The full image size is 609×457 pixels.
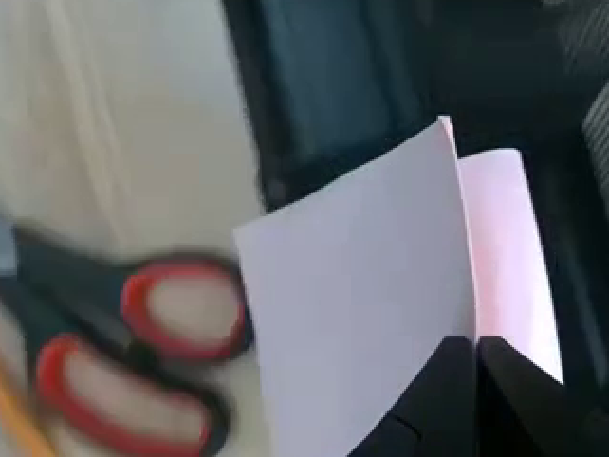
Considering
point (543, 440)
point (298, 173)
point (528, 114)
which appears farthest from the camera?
point (298, 173)

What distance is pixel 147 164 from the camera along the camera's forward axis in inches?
8.93

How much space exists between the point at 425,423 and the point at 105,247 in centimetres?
17.6

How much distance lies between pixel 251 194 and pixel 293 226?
2.95 inches

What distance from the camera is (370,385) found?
127 mm

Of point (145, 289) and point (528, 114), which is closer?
point (528, 114)

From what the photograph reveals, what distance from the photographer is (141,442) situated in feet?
0.696

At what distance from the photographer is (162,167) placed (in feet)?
0.740

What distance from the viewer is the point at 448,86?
172mm

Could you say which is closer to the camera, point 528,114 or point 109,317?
point 528,114

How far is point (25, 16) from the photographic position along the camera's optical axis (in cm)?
24.3

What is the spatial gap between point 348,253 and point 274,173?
0.086 meters

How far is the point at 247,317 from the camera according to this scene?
0.208 metres

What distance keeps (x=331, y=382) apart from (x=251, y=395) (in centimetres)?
8.0

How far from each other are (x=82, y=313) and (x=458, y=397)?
0.167 meters

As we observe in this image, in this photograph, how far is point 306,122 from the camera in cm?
21.4

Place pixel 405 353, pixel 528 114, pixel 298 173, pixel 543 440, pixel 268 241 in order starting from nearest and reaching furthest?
1. pixel 543 440
2. pixel 405 353
3. pixel 268 241
4. pixel 528 114
5. pixel 298 173

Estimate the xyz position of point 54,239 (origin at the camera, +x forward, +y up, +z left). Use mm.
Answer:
(228, -4, 83)

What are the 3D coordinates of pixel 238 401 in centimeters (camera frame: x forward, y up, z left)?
(21.0, -5.8, 2.1)

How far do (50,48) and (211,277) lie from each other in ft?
0.332

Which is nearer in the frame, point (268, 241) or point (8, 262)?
point (268, 241)

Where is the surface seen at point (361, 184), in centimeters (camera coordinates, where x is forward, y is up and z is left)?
(12.9, 0.9, -1.2)

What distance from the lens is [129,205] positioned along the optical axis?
22.6 centimetres
